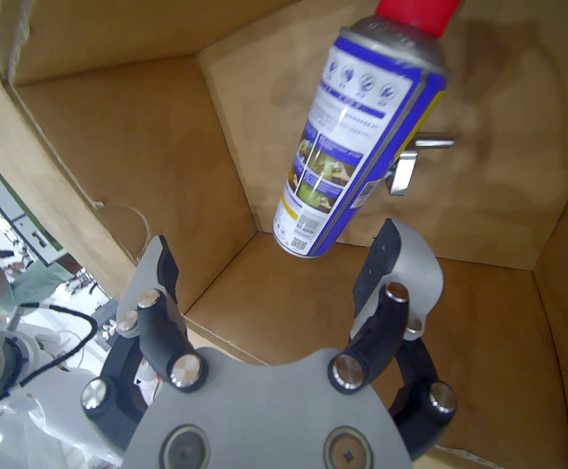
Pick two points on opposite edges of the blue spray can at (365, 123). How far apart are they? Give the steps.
Physical size ≈ 6.0 cm
Endpoints: (311, 106), (411, 139)
Size in pixels = √((411 - 311)² + (139 - 106)²) = 105 px
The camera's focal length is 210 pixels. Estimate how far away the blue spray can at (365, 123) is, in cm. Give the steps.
Depth = focal length · physical size / size in pixels = 210 · 6.0 / 105 = 12.0 cm
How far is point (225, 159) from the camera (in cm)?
24.2
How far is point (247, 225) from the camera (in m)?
0.287
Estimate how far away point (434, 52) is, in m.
0.086
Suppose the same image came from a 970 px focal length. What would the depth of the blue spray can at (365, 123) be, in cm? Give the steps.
Depth = focal length · physical size / size in pixels = 970 · 6.0 / 105 = 55.4 cm
